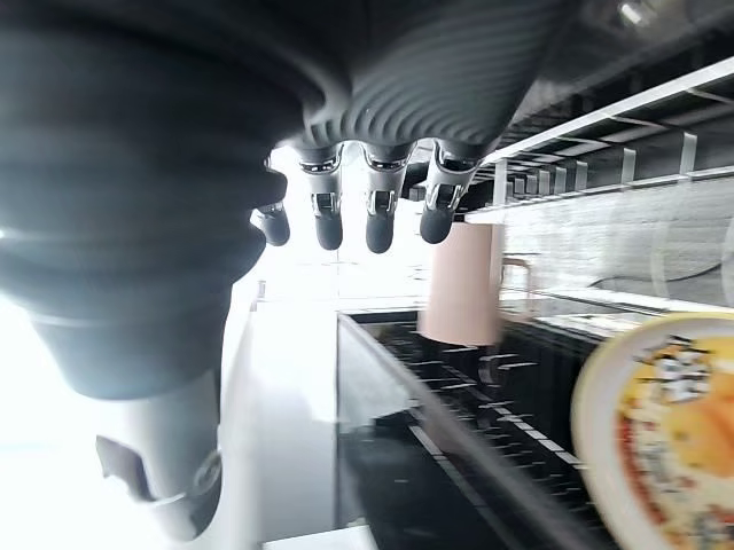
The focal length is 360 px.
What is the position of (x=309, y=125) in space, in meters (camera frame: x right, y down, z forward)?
(-0.009, -0.037, 0.080)

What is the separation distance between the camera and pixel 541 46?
64 millimetres

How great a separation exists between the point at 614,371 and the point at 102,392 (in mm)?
314

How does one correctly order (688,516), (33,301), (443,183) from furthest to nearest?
(688,516), (443,183), (33,301)

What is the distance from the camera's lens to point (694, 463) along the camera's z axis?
230 mm

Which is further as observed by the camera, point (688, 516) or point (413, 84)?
point (688, 516)

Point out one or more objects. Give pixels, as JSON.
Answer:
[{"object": "cup", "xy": [465, 300]}, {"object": "plate", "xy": [671, 440]}]

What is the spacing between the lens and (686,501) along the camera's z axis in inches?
9.05

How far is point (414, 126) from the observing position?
0.090m

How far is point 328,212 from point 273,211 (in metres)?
0.027

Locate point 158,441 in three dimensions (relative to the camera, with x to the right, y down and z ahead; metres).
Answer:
(-0.037, 0.028, 0.070)

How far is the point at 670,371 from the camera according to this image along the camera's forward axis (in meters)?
0.245

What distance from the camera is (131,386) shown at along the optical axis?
0.205 ft

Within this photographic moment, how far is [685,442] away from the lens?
0.237 metres

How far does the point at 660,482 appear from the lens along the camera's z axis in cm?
24.4

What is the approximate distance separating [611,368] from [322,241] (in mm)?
234

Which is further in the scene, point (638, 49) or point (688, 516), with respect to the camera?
point (688, 516)

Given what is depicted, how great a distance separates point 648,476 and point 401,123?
0.302m
